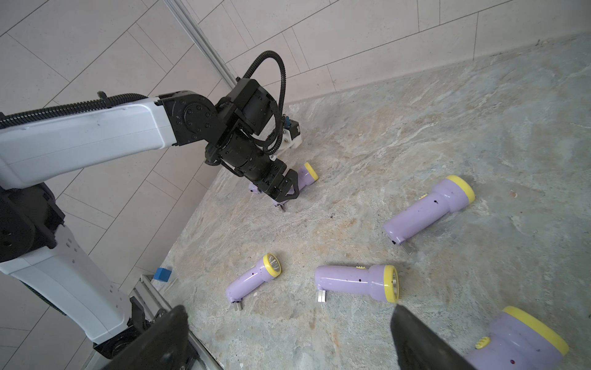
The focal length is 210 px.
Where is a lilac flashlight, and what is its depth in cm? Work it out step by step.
Position in the image: (265, 270)
Edges: (229, 301), (277, 259)
Size in pixels = √((277 − 229)² + (301 − 259)²) = 64 px
Physical size ≈ 12.7 cm
Depth = focal length × physical size ÷ size in pixels = 210 × 12.7 ÷ 64 = 41.7 cm
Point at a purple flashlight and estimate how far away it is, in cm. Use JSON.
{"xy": [452, 195], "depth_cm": 29.2}
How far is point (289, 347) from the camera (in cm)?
34.3
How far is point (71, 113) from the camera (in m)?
0.240
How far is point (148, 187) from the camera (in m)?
0.699
